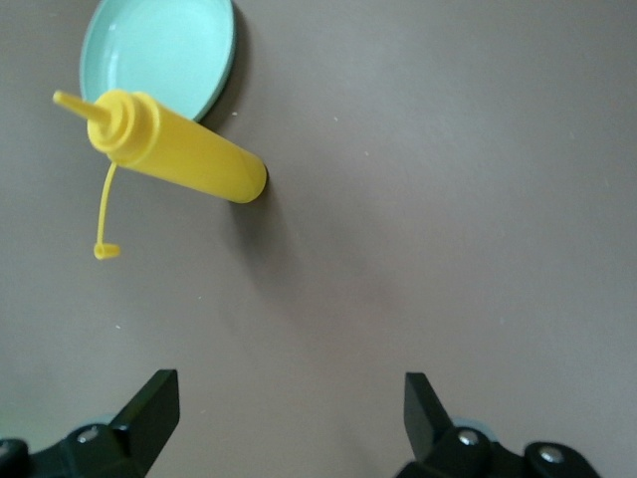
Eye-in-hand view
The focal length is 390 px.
[request] Which one is the hand closer to, the mint-green plate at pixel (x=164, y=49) or the yellow squeeze bottle? Answer in a sentence.
[reply] Comparing the mint-green plate with the yellow squeeze bottle, the fingertips are nearer to the yellow squeeze bottle.
